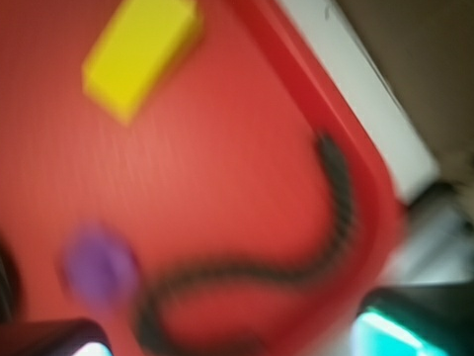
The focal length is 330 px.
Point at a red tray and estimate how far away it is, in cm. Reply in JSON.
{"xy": [212, 173], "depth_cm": 17.2}
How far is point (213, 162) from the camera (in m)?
0.17
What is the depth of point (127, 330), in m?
0.17
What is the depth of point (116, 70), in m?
0.16
